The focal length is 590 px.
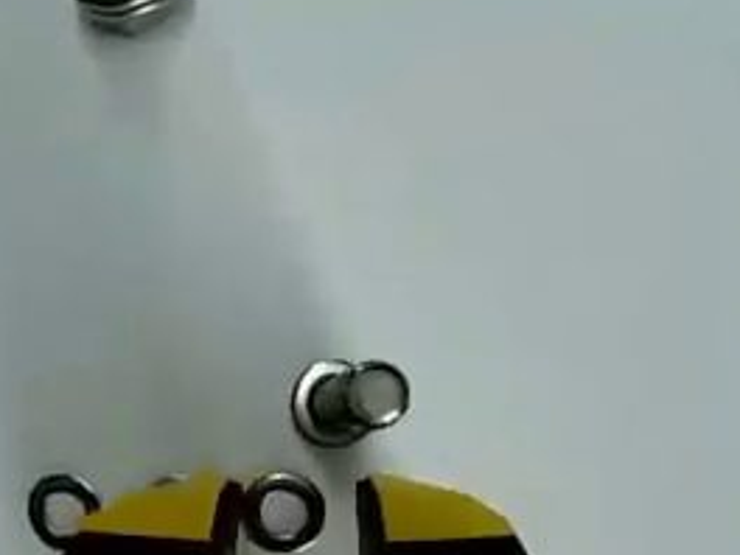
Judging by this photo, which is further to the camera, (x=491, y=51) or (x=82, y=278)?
(x=491, y=51)

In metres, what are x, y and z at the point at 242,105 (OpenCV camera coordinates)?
(-0.033, -0.046, 0.150)

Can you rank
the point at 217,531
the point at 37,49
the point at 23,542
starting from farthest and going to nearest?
the point at 37,49, the point at 23,542, the point at 217,531

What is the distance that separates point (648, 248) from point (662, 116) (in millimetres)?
47

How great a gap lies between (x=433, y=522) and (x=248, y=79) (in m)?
0.120

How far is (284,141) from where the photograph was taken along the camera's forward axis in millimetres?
149

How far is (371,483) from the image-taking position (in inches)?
4.28

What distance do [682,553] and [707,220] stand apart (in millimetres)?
99

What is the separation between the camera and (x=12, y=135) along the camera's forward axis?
0.138 metres

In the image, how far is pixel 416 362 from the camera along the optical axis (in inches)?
5.53

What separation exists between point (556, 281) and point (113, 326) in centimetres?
11.2

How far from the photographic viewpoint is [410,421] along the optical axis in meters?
0.137

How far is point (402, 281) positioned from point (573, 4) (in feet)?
0.379

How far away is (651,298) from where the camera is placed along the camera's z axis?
0.507ft

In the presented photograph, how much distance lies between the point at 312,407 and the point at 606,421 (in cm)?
7.7

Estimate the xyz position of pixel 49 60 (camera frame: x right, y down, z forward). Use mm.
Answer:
(-92, -63, 145)

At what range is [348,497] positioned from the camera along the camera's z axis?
0.130 meters

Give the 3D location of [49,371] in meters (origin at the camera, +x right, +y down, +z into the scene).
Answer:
(-0.076, 0.024, 0.126)

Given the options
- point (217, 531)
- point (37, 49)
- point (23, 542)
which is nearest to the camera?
point (217, 531)

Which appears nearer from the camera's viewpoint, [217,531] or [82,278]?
[217,531]

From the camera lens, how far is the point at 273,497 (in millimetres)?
128

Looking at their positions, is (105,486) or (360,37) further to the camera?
(360,37)

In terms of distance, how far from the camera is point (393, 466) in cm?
13.4
